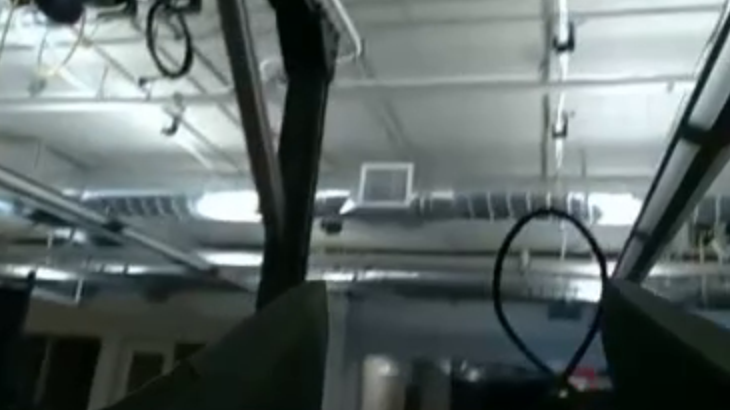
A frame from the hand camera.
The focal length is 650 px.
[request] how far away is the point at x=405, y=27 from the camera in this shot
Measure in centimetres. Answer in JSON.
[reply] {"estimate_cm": 301.5}
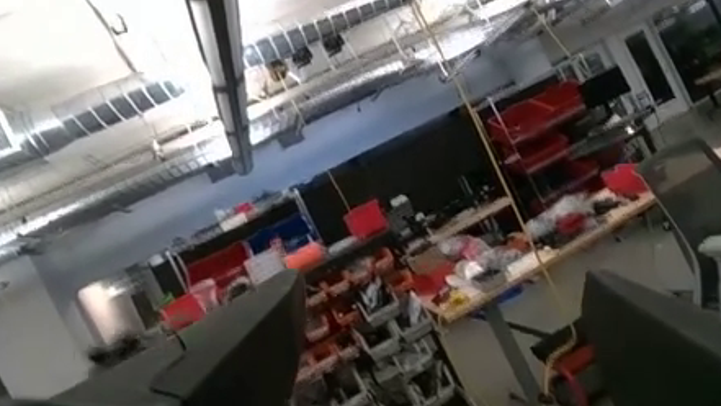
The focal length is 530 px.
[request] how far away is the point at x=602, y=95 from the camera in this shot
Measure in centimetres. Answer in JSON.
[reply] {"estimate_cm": 436.2}
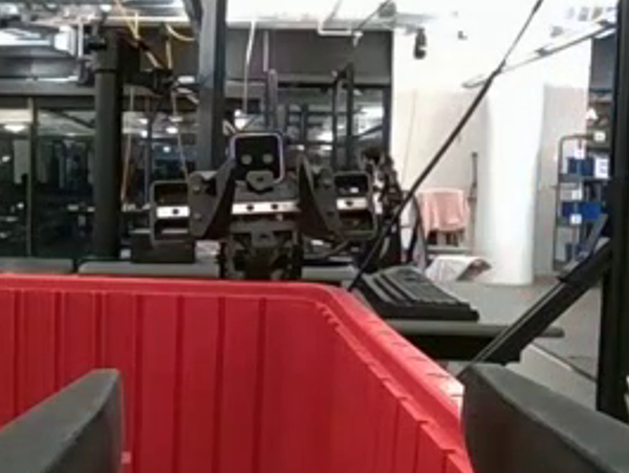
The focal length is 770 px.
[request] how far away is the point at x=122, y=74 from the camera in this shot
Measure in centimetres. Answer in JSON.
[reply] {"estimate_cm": 127.9}
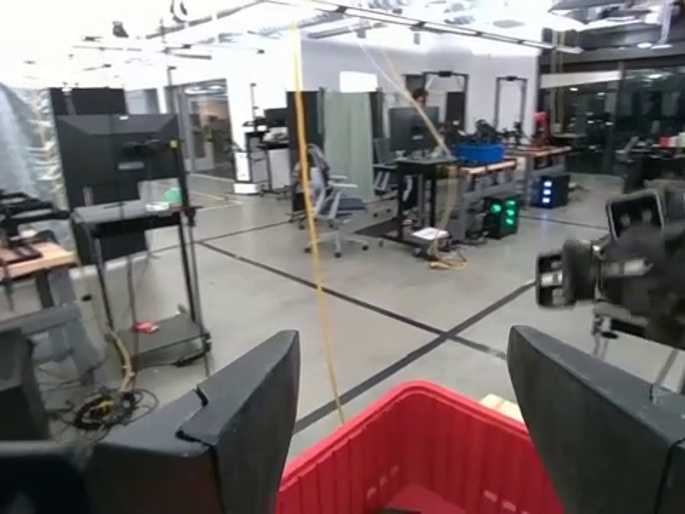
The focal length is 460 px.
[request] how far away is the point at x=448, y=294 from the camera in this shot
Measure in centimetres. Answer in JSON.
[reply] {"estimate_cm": 352.9}
